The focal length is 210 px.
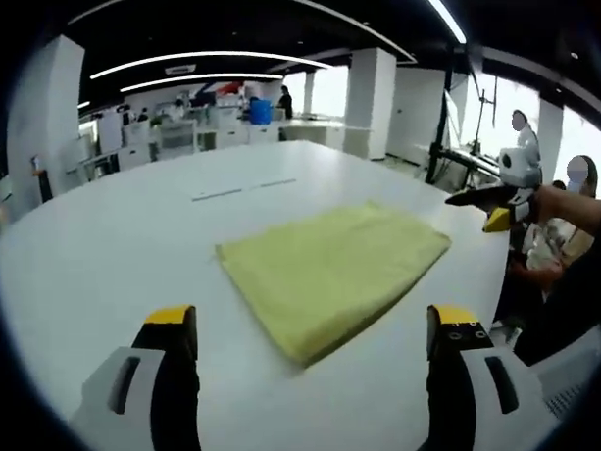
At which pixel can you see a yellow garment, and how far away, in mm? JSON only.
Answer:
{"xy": [332, 271], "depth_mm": 278}

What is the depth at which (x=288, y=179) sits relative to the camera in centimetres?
58.0

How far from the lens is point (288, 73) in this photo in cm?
552.5

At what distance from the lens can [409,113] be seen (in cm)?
381.4

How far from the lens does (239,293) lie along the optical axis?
23.9cm

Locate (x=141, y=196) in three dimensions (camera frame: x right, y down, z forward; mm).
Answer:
(-462, -80, 470)

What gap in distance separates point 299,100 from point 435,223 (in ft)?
21.298

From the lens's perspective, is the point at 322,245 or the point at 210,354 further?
the point at 322,245

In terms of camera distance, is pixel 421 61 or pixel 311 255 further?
pixel 421 61

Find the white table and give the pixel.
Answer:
[107, 236]

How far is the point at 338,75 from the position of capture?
14.384 ft

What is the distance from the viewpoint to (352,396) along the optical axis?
134 millimetres

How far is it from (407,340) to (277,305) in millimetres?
151

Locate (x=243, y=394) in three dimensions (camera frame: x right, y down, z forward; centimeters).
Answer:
(-5.3, 14.9, 13.4)

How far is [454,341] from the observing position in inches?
2.27

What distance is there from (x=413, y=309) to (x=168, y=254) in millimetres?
363

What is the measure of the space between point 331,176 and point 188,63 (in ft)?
19.840

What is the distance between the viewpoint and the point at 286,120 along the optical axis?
3314 mm

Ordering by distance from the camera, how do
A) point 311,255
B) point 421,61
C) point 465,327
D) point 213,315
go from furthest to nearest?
point 421,61 > point 311,255 > point 213,315 > point 465,327
